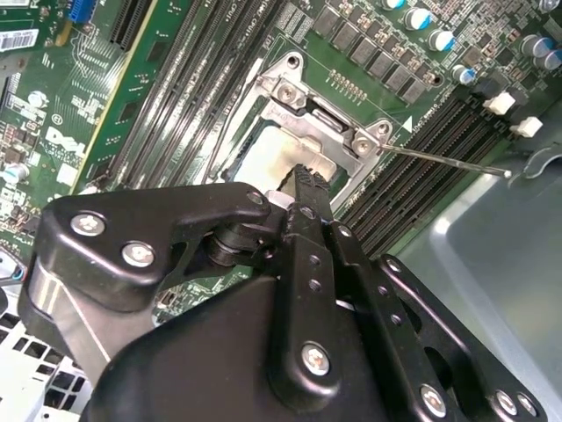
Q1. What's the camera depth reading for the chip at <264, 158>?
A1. 17.6 cm from the camera.

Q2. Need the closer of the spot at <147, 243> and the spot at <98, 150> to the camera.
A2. The spot at <147, 243> is in front.

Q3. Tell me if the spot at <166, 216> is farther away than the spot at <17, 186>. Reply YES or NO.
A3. NO.

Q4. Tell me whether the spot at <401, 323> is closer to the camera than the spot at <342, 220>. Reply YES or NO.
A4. YES.

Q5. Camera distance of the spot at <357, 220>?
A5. Close to 20.3 cm.

